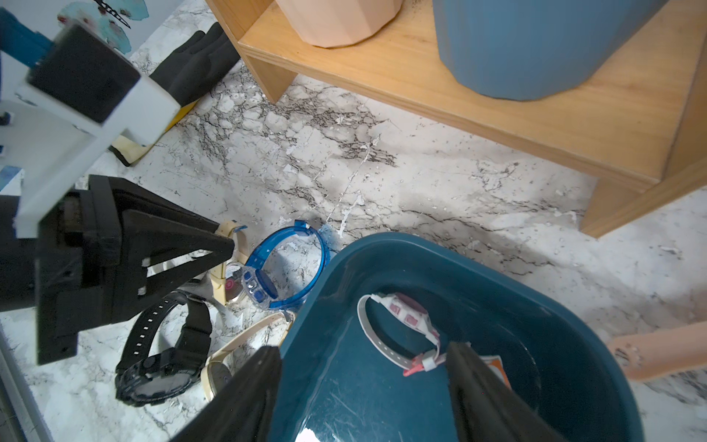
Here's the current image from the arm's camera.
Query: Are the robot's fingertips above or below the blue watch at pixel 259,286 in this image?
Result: below
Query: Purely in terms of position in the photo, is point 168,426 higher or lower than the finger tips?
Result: lower
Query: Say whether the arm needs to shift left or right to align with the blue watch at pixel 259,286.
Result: left
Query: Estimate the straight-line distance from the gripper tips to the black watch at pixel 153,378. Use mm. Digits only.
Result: 182
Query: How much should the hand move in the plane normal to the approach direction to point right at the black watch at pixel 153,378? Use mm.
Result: left: 150, down: 91
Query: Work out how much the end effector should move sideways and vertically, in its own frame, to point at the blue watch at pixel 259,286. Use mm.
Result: left: 81, down: 50
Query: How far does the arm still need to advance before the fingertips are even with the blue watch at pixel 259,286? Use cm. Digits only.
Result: 9.7
